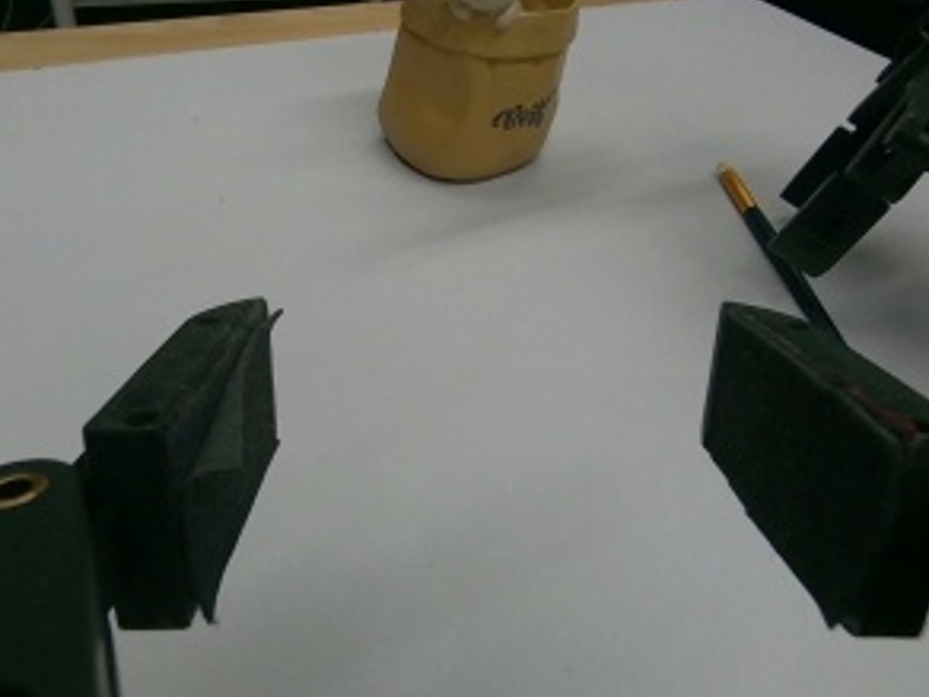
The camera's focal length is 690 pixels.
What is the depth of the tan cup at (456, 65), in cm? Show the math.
Real size ≈ 7.6 cm
Edge pixels: (394, 51), (558, 90)
Apparent size = sqrt((558 - 394)^2 + (90 - 51)^2) = 169 px
Depth = focal length * real size / apparent size = 690 * 7.6 / 169 = 31.0 cm
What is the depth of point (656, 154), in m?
0.374
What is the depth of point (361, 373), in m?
0.229
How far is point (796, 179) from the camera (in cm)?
33.2
